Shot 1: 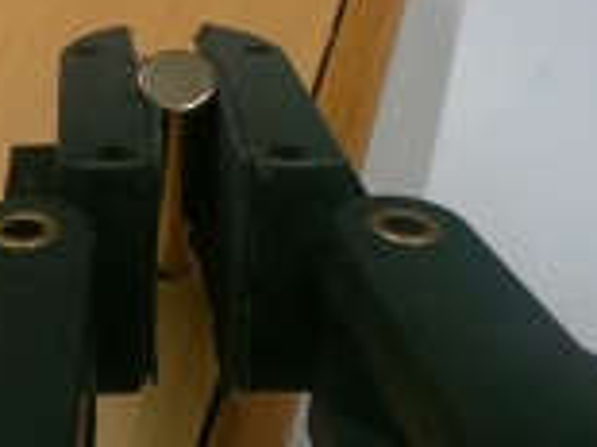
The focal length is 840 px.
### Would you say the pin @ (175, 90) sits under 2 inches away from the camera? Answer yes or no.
No.

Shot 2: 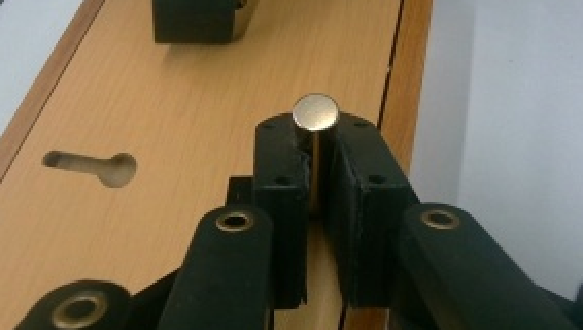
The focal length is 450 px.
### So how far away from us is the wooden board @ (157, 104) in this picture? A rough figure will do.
5 inches.

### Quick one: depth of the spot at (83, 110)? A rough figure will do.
5 inches.

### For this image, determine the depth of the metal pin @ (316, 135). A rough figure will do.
4 inches.

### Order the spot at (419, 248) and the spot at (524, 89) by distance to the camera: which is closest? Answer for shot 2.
The spot at (419, 248).

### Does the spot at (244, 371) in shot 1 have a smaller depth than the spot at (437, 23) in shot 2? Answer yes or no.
Yes.

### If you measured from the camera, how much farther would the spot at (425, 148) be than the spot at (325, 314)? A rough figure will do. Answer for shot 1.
3 inches.

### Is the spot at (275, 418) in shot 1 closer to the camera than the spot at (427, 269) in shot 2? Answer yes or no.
No.

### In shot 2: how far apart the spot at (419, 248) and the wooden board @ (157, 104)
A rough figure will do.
4 inches.

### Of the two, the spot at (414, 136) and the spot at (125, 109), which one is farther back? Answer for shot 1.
The spot at (414, 136).

